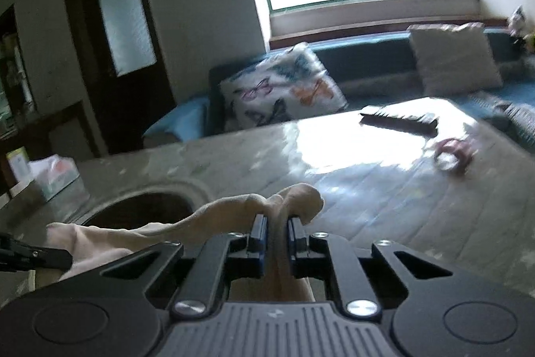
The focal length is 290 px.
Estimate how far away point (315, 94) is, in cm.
160.4
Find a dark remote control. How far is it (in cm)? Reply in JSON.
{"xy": [398, 119], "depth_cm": 50.7}
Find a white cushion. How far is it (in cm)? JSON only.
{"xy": [453, 57], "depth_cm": 156.5}
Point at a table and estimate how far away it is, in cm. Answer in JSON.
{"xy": [414, 205], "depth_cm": 30.4}
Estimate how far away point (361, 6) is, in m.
2.291
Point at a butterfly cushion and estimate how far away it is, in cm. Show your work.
Pixel: (279, 91)
Endpoints: (227, 109), (329, 73)
Size in the image = √((329 − 227)² + (109 − 73)²) = 108 px
Real size ≈ 64.4 cm
Depth = focal length × real size ÷ size in the image = 290 × 64.4 ÷ 108 = 172.9 cm
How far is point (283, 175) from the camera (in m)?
0.443
